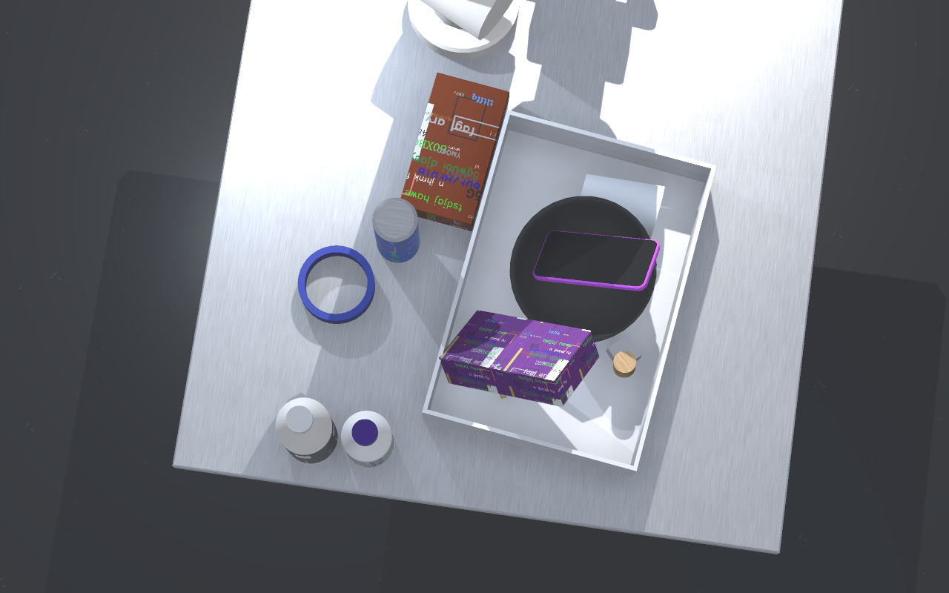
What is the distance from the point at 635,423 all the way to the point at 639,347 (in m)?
0.09

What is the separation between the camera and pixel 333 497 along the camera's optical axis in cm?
326.8

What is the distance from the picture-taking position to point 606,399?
2486 mm

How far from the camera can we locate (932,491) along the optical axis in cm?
327.5

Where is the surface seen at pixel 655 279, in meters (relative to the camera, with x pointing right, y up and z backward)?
(0.215, 0.020, -2.451)

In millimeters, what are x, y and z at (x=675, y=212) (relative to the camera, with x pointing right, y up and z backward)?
(247, 103, -2527)

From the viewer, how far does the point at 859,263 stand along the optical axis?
333.9 cm

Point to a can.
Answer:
(396, 230)

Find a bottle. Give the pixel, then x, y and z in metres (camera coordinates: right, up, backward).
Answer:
[307, 431], at (-0.186, -0.150, -2.290)

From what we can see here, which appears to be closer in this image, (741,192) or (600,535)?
(741,192)

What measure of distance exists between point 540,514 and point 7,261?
4.087 feet

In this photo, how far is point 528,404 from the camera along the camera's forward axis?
2485mm

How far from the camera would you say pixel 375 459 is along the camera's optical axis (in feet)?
7.82

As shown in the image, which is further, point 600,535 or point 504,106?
point 600,535

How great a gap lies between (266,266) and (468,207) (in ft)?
0.85

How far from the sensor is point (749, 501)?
8.099 feet

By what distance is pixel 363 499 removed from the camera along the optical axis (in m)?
3.27

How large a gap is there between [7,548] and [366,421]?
43.99 inches

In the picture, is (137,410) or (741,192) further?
(137,410)
